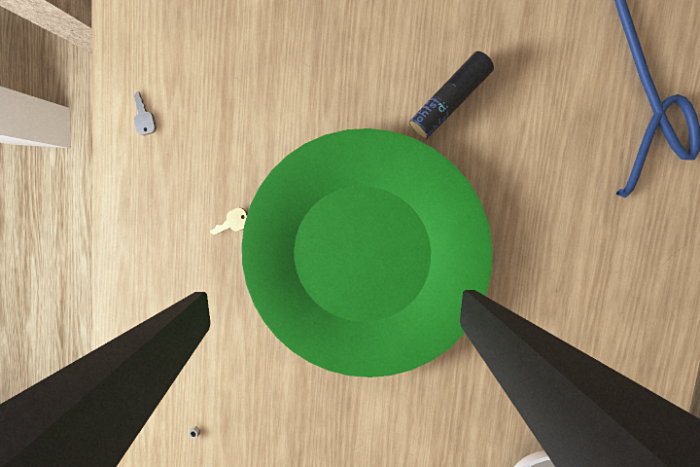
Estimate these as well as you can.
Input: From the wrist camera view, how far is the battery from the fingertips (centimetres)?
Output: 19.5
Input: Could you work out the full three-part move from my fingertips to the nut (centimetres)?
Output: 15.4 to the left, 22.3 down, 14.0 forward
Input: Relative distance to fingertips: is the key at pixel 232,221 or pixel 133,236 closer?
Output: key at pixel 232,221
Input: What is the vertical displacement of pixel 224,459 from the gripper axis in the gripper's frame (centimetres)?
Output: 24.9 down
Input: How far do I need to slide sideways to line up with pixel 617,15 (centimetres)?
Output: 21.6 to the right
